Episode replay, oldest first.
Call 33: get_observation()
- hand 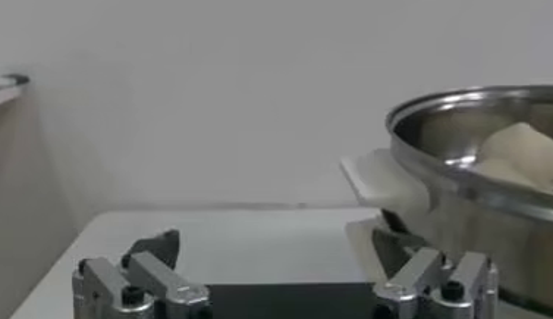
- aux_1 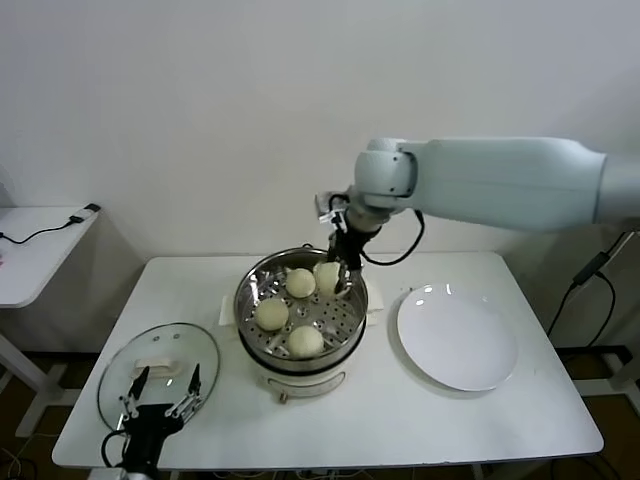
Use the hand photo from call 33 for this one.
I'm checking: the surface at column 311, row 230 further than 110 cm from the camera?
No.

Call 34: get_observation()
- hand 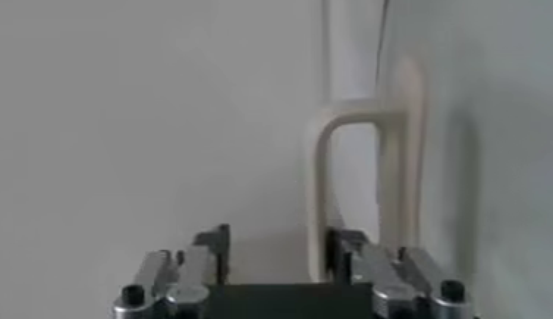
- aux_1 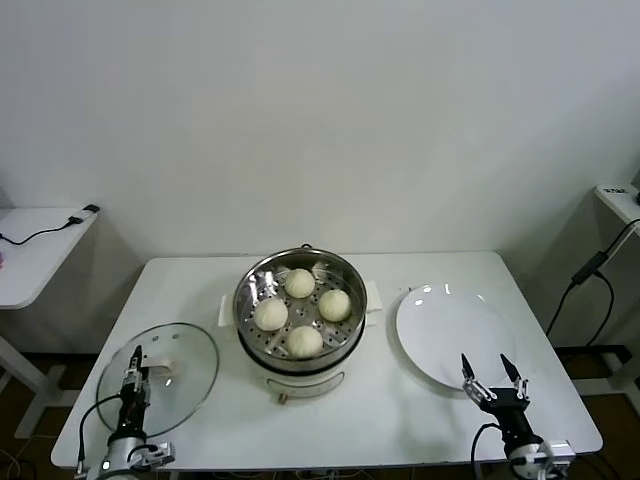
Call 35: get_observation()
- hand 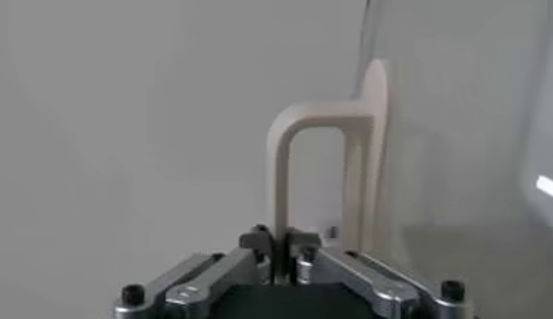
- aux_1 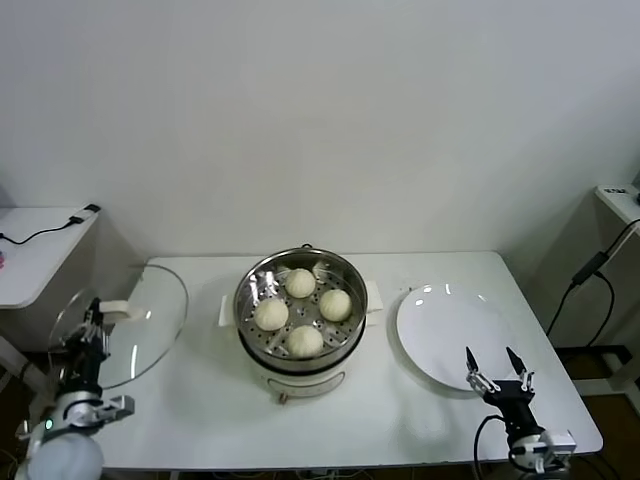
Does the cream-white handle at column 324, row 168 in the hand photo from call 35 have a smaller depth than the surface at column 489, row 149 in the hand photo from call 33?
No.

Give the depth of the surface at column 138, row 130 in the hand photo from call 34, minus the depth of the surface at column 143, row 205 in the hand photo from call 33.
-14.8 cm.

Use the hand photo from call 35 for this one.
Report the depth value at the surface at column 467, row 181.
~59.6 cm.

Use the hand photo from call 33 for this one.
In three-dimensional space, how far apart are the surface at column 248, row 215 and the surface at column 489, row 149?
~37.6 cm.

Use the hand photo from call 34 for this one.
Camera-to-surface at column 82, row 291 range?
~69.3 cm.

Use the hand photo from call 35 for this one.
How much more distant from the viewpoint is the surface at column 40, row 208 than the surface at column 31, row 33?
~9.8 cm.

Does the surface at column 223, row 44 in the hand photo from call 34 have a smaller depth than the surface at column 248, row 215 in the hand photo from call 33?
Yes.

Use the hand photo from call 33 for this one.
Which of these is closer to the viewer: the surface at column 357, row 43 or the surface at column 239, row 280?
The surface at column 239, row 280.

